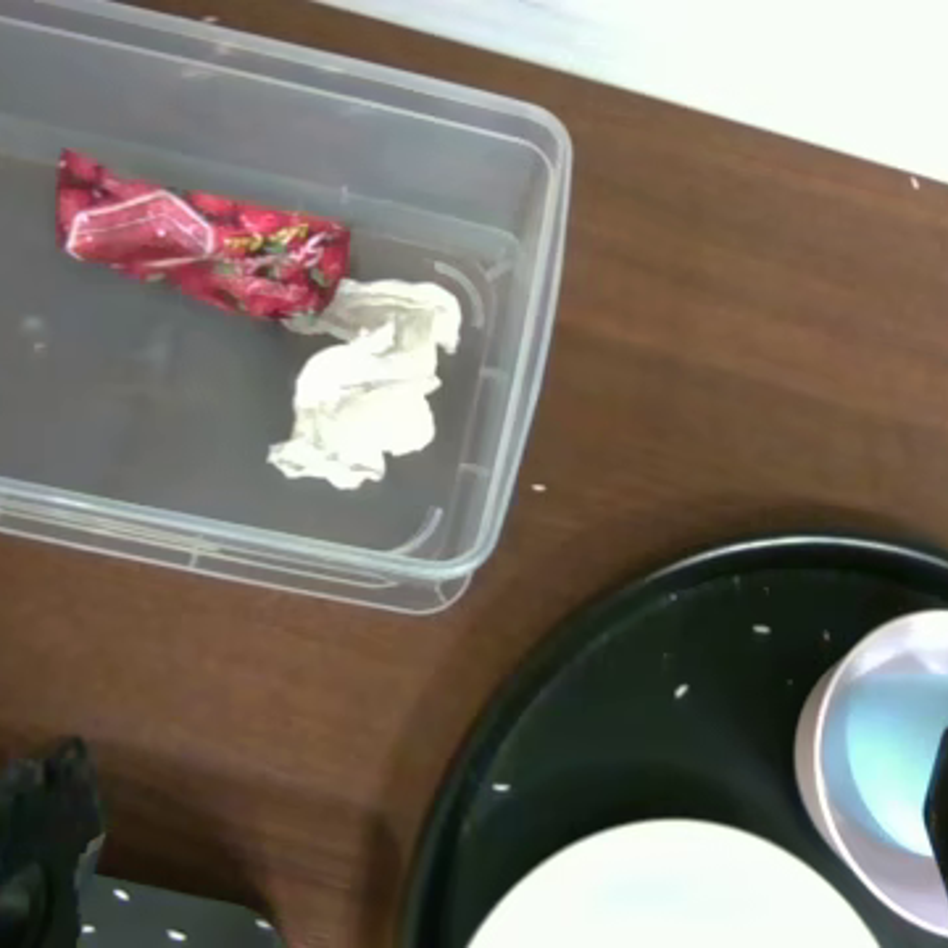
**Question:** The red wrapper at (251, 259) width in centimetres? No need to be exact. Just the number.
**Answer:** 4

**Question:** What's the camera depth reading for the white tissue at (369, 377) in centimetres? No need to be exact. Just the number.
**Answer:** 36

